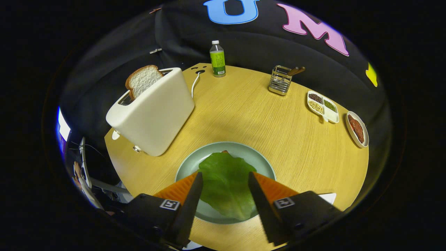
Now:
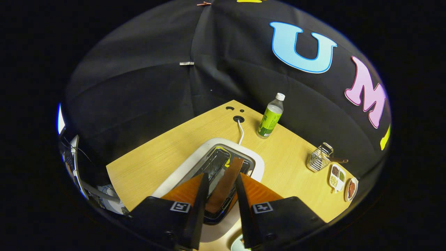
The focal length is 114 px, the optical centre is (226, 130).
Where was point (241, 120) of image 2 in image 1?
[202, 72]
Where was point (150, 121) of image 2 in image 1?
hidden
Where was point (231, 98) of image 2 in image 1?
[197, 62]
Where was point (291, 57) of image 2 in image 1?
[225, 18]
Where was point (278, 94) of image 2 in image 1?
[213, 41]
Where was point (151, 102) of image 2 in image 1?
hidden
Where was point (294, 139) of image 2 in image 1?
[255, 75]
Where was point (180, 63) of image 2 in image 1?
[150, 52]
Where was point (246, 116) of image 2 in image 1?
[207, 69]
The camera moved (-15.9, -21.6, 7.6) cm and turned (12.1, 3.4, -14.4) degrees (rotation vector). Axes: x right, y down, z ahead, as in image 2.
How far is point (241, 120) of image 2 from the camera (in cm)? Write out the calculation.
Match in image 1: (202, 72)
Lens distortion: too large to triangulate
Depth ≈ 54.1 cm
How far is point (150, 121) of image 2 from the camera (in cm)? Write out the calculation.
Match in image 1: hidden, so can't triangulate
Depth ≈ 62.9 cm
